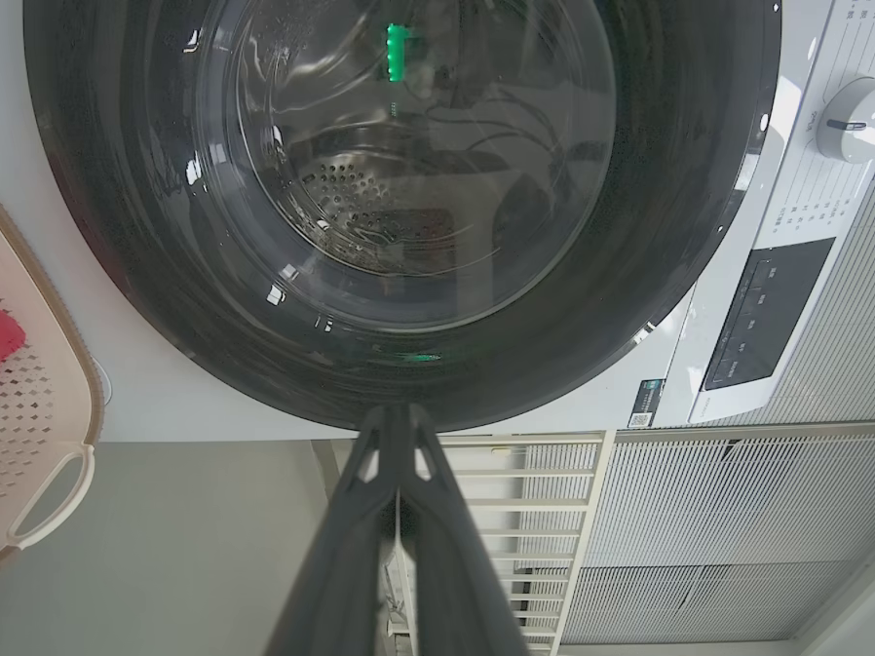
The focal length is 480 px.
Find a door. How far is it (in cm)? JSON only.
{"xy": [397, 195], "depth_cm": 42.0}
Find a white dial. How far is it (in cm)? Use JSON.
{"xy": [862, 117], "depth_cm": 35.8}
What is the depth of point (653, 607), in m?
2.29
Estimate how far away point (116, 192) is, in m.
0.35
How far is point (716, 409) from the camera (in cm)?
53.6
